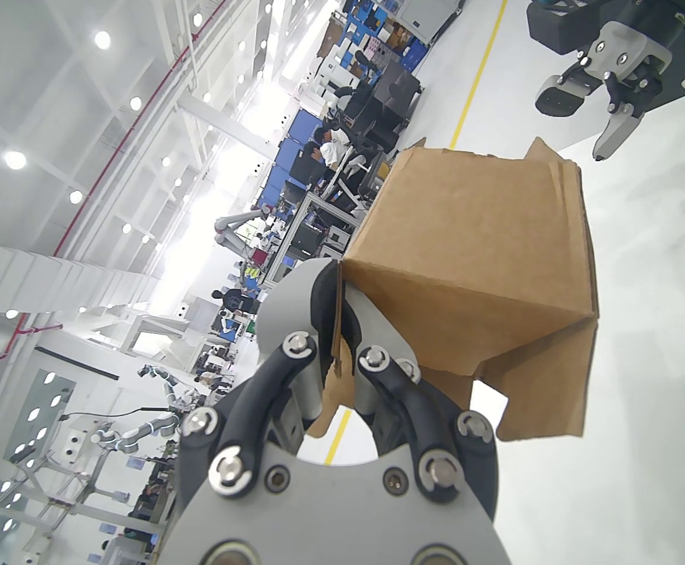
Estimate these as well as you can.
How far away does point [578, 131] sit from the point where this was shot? around 4.5 ft
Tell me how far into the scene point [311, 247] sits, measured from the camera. around 12.3 ft
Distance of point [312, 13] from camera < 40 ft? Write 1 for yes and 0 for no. 1
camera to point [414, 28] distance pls around 15.6 ft
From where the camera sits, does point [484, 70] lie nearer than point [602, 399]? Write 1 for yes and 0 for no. 0
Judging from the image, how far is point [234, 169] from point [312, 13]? around 16.2 ft
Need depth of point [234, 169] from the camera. around 27.9 ft
